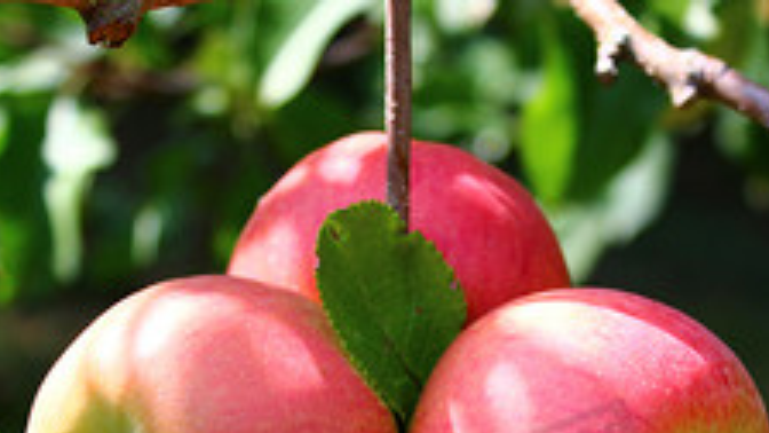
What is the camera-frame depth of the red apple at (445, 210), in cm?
85.6
